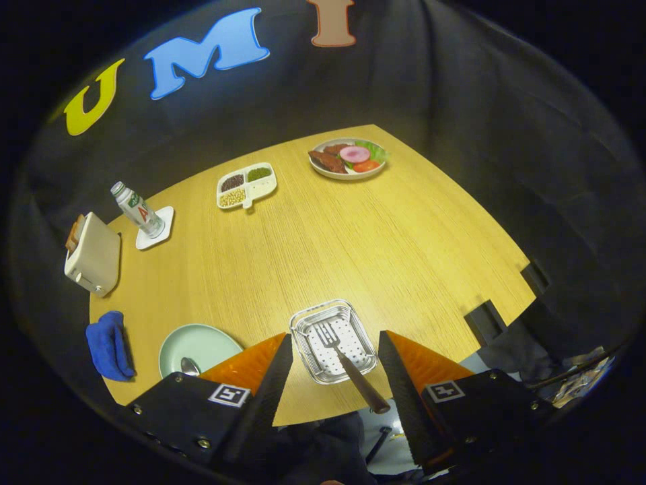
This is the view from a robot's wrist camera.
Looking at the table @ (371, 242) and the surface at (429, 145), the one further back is the surface at (429, 145).
